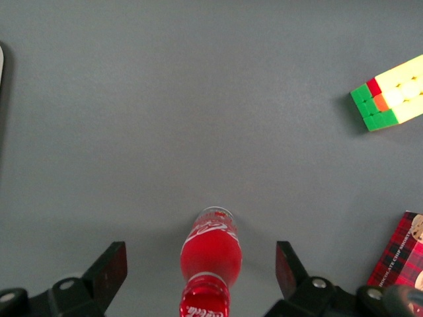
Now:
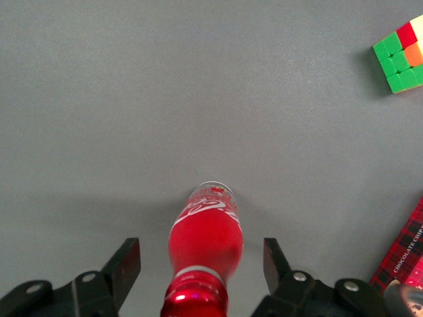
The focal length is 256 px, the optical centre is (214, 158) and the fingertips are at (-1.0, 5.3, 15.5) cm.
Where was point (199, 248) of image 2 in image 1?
[206, 260]
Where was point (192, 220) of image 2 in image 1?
[200, 239]
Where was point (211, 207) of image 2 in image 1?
[216, 228]
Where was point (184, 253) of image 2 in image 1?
[195, 264]
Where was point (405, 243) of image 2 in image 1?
[387, 263]
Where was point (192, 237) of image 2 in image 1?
[200, 251]
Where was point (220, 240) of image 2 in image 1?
[223, 254]
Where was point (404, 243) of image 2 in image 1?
[386, 263]
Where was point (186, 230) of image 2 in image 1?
[195, 246]
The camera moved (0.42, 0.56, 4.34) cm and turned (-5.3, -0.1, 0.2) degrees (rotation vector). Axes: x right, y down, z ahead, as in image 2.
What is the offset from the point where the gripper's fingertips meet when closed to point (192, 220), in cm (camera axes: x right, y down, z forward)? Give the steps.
In image 1: (200, 239)
Lens distortion: small
Corrected for the turn = (200, 239) rotated by (5.3, 0.1, -0.2) degrees = (201, 214)
Disparity in x = 201 - 192 = 9 px, too small to triangulate
Depth by eye ≈ 16.6 cm
Right of the camera = (x - centre x) × depth / focal length = (192 - 214) × 16.6 / 256 = -1.4 cm
Down from the camera = (y - centre y) × depth / focal length = (220 - 158) × 16.6 / 256 = 4.0 cm
From the fingertips = (right, down, depth) - fingertips = (-1.4, 4.0, 16.6) - (-1.0, 5.3, 15.5) = (-0.4, -1.3, 1.1) cm
Between the fingers? maybe
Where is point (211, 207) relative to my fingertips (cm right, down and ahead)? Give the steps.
In image 1: (216, 228)
Lens distortion: small
Corrected for the turn = (216, 228) rotated by (5.3, 0.1, -0.2) degrees = (217, 203)
Disparity in x = 217 - 211 = 6 px, too small to triangulate
Depth by eye ≈ 18.0 cm
Right of the camera = (x - centre x) × depth / focal length = (211 - 214) × 18.0 / 256 = -0.2 cm
Down from the camera = (y - centre y) × depth / focal length = (207 - 158) × 18.0 / 256 = 3.4 cm
From the fingertips = (right, down, depth) - fingertips = (-0.2, 3.4, 18.0) - (-1.0, 5.3, 15.5) = (0.8, -1.9, 2.5) cm
Between the fingers? no
